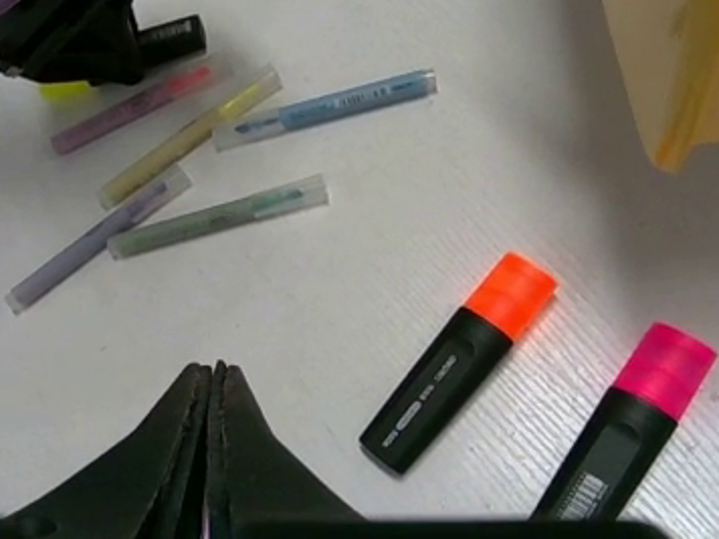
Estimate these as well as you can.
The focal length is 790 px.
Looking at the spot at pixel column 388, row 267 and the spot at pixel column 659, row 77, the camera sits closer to the spot at pixel column 659, row 77.
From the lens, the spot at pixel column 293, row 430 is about 35.2 cm away.
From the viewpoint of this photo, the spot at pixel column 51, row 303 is 40.8 cm away.
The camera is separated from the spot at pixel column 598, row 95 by 39.3 cm.
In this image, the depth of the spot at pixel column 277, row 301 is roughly 38.1 cm.
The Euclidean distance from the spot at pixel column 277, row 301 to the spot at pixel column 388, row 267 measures 5.5 cm.
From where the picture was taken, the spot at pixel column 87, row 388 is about 38.2 cm away.
